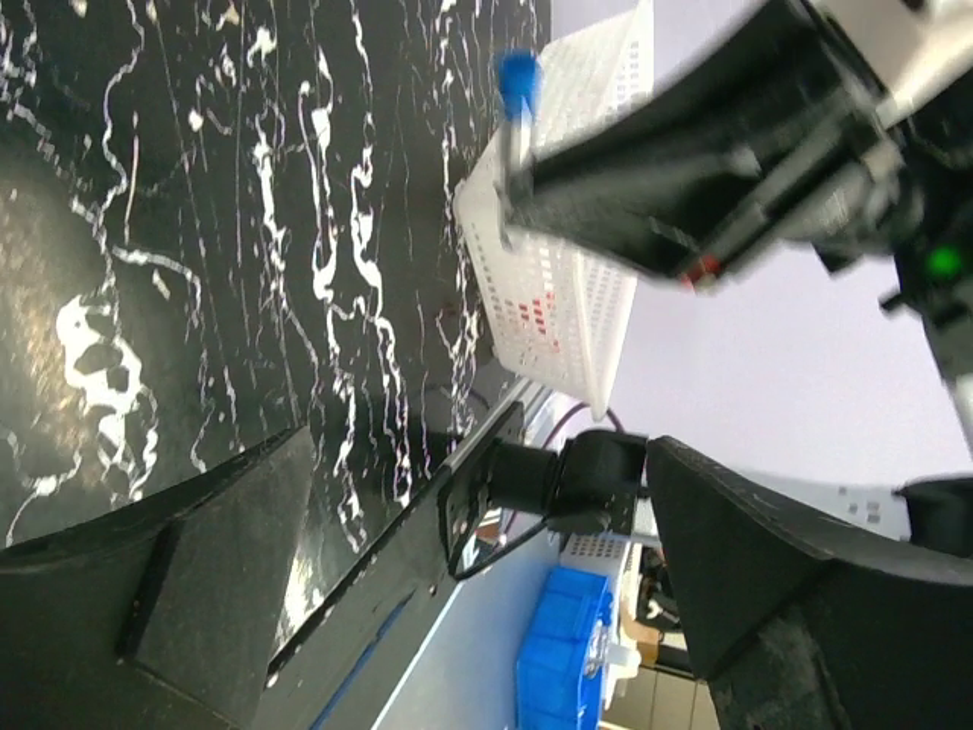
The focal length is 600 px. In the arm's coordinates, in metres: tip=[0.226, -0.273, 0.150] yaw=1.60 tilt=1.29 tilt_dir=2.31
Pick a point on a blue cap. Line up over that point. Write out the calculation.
Blue cap: pixel (519, 69)
Where the gripper would land: (88, 394)
Offset right in the picture ≈ 0.055 m
Offset up in the picture ≈ 0.104 m
Picture right, in the arm's axes = (cos(yaw), sin(yaw)) = (cos(1.60), sin(1.60)) = (-0.029, 1.000)
Picture up, in the arm's axes = (-sin(yaw), cos(yaw)) = (-1.000, -0.029)
Move = offset right × picture right + offset up × picture up = 0.055 × (-0.029, 1.000) + 0.104 × (-1.000, -0.029) = (-0.106, 0.052) m
Target = tip + move = (0.226, -0.273) + (-0.106, 0.052) = (0.120, -0.221) m
Length of the move = √((-0.106)² + 0.052²) = 0.118 m
Already lined up (within 0.02 m)? 0.118 ≥ 0.02, so no
